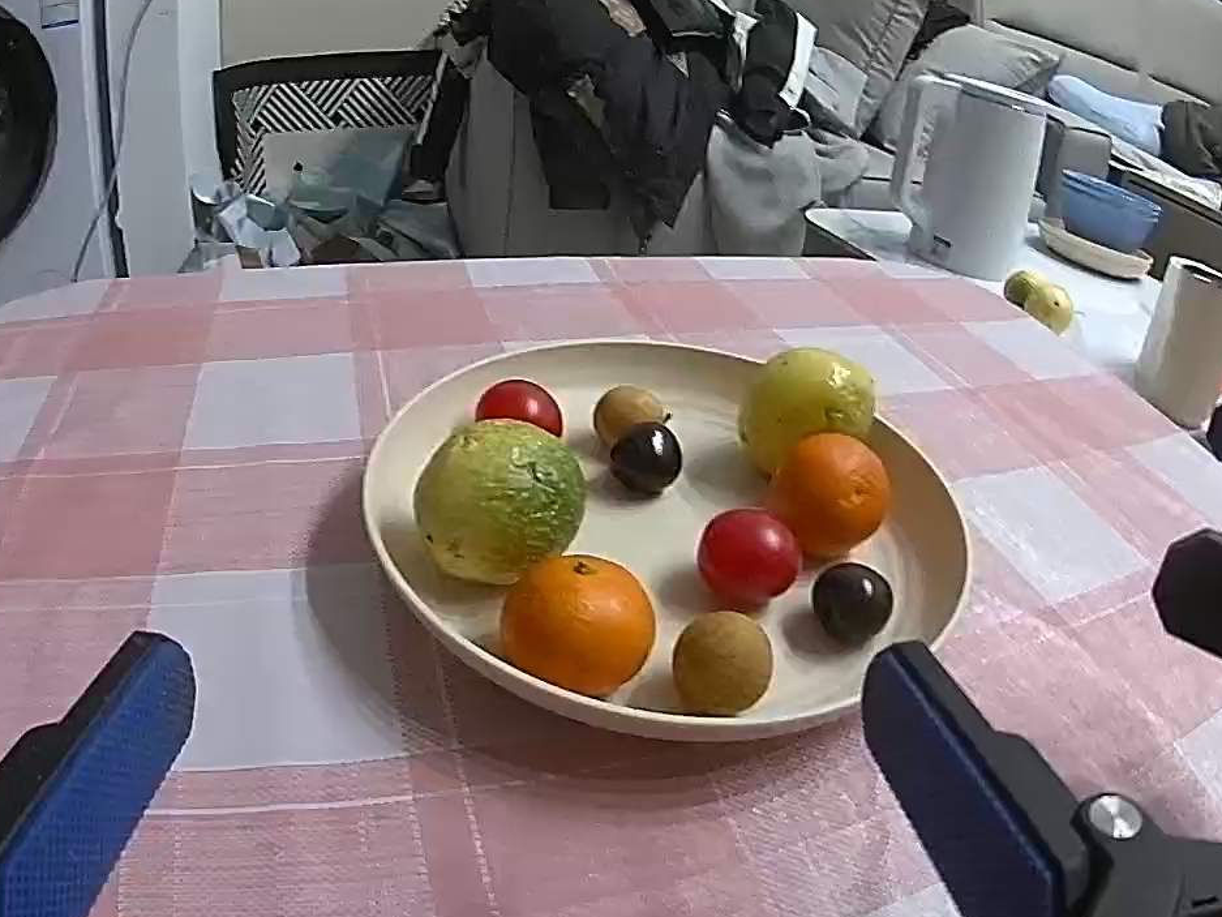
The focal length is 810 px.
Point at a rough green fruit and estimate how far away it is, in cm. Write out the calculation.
Location: (498, 500)
Edge pixels: (412, 499), (586, 505)
Size in the image = √((586 - 412)² + (505 - 499)²) = 174 px
Real size ≈ 4.8 cm
Distance from the camera = focal length × real size / size in the image = 810 × 4.8 / 174 = 22.3 cm
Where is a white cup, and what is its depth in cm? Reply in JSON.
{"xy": [1193, 341], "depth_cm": 51.5}
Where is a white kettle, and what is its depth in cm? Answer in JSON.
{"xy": [978, 178], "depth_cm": 76.6}
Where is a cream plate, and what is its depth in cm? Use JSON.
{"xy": [664, 517], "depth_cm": 27.2}
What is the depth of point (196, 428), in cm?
30.9
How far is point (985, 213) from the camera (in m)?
0.78
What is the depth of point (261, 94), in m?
1.62
